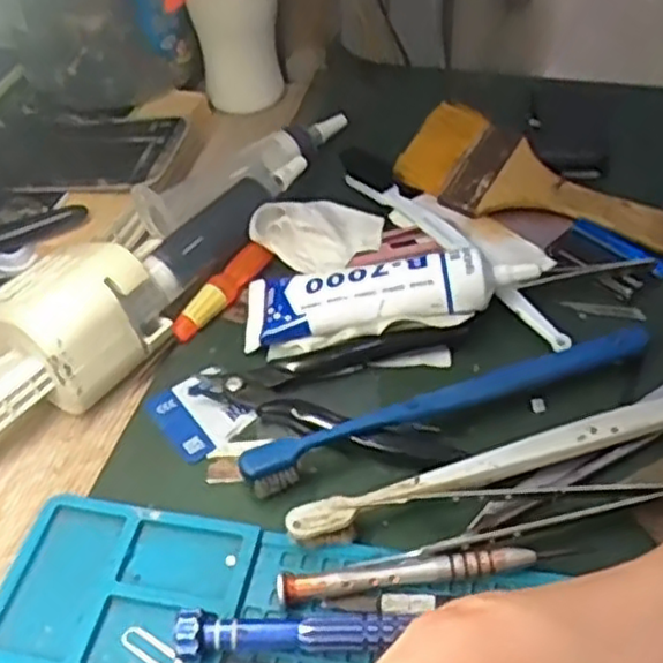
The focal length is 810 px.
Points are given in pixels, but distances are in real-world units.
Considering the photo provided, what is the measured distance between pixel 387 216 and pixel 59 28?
8.55 inches

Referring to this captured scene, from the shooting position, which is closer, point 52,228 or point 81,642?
point 81,642

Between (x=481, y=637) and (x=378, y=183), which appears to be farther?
(x=378, y=183)

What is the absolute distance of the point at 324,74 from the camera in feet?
1.751

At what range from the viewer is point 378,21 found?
1.682 feet

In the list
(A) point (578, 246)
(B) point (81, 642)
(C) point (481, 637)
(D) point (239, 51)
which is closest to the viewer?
(C) point (481, 637)

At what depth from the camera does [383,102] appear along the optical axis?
0.512 metres

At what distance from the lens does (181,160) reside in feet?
1.518

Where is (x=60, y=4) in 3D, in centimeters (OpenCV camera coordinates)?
(-14.9, -18.0, 46.4)

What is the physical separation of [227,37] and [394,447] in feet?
0.937

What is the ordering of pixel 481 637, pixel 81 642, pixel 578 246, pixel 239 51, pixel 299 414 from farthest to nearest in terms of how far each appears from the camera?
pixel 239 51 → pixel 578 246 → pixel 299 414 → pixel 81 642 → pixel 481 637

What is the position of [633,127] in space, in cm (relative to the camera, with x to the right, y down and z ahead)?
(20.1, -13.5, 54.6)

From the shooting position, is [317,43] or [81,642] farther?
[317,43]

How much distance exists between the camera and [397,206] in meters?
0.429

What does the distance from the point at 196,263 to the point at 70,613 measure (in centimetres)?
19.2

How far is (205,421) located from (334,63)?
0.283m

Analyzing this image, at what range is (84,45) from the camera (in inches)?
18.83

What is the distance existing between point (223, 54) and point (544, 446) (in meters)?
0.317

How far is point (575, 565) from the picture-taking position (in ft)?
0.941

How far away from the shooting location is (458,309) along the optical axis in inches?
14.29

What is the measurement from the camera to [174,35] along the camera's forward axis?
491mm

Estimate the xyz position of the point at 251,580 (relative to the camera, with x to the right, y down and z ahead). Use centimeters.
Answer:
(-3.0, 9.2, 29.7)

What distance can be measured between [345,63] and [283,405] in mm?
279
